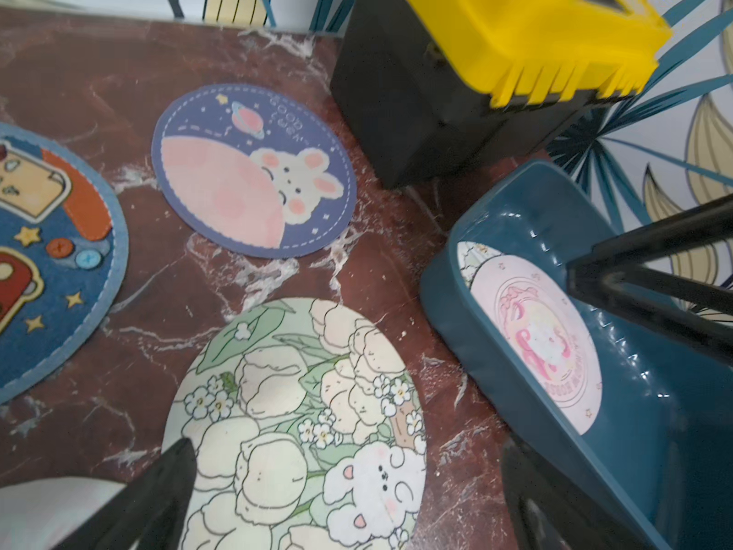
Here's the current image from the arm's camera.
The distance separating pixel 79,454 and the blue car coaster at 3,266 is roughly 11 centimeters.
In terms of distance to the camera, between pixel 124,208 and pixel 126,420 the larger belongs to pixel 124,208.
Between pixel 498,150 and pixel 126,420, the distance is 44 centimeters.
